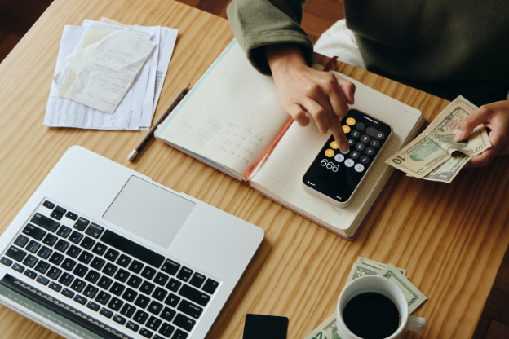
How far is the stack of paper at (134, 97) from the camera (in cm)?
77.0
